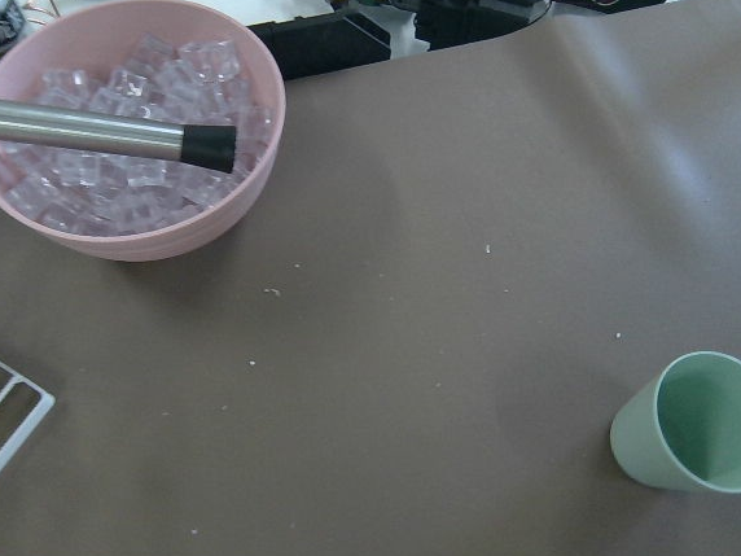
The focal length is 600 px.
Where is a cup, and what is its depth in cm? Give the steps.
Pixel: (660, 446)
Endpoints: (691, 353), (691, 490)
Span in the image = 490 - 353 = 137 px
Physical span ≈ 7.2 cm
Distance from the camera = focal length * physical span / span in the image = 600 * 7.2 / 137 = 31.5 cm
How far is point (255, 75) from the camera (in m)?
0.406
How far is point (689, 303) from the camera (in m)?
0.432
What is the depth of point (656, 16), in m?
0.539
